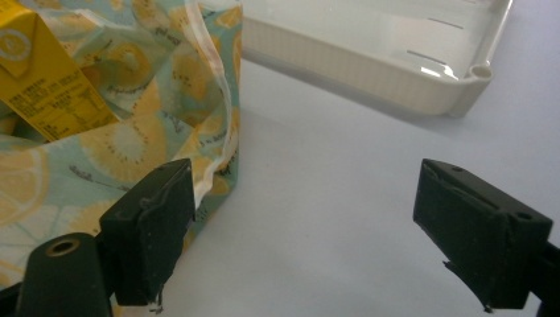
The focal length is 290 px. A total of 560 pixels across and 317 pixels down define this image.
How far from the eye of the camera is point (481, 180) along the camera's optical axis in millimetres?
80

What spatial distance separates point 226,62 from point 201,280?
0.418 ft

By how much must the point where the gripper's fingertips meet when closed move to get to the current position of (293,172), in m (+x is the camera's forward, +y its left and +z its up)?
(0.094, -0.001, -0.004)

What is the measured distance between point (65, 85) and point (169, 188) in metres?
0.14

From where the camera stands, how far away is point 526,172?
0.20 meters

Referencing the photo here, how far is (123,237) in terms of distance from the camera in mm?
64

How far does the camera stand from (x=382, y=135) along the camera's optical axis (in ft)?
0.73

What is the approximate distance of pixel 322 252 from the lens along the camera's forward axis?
6.94 inches

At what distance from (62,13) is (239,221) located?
225 millimetres

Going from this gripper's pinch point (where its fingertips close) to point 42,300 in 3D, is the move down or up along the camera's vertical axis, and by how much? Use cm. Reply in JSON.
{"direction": "down", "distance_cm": 1.8}

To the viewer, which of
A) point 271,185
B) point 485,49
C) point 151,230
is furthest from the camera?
point 485,49

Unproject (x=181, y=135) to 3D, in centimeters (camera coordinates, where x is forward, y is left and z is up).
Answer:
(18.0, 6.1, 1.4)

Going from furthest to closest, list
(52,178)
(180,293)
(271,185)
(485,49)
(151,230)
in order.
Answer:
(485,49), (271,185), (180,293), (52,178), (151,230)

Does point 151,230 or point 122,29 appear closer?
point 151,230

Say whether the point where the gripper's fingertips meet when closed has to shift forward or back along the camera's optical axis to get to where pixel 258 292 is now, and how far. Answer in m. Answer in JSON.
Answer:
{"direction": "forward", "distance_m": 0.053}

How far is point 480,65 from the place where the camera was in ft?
0.66

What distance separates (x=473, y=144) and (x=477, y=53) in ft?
0.35

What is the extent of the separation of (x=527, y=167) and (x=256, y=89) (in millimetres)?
215

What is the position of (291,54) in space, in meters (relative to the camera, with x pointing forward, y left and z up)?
(0.256, -0.010, 0.092)

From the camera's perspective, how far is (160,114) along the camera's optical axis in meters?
0.18

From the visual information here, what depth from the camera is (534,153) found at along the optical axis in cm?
21.0

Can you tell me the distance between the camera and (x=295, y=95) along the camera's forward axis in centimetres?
24.8

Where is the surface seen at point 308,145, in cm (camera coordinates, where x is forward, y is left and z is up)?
(21.9, -2.2, 0.9)

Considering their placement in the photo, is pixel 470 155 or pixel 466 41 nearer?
pixel 470 155

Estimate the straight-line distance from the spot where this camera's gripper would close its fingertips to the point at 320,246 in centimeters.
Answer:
8.4

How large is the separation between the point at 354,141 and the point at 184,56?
134mm

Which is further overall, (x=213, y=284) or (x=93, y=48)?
(x=93, y=48)
